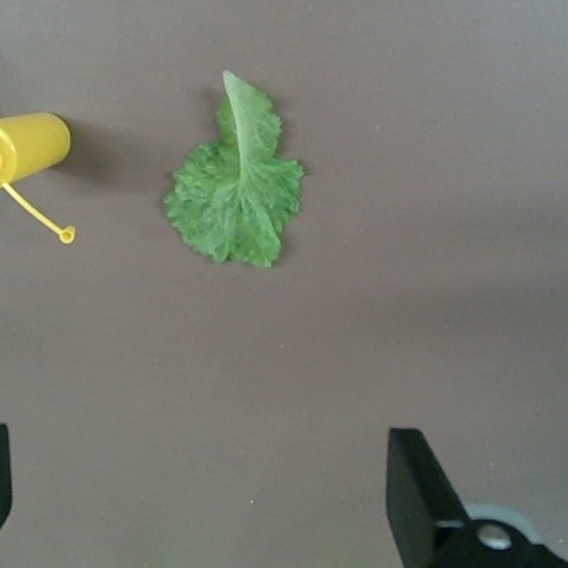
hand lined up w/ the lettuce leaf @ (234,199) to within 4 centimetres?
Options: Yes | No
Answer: Yes
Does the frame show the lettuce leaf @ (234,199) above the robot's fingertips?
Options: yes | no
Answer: yes
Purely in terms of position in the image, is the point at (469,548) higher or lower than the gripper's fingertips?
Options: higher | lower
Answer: lower
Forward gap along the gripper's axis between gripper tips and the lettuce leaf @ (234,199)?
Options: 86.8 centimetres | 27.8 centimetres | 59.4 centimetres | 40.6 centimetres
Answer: 40.6 centimetres
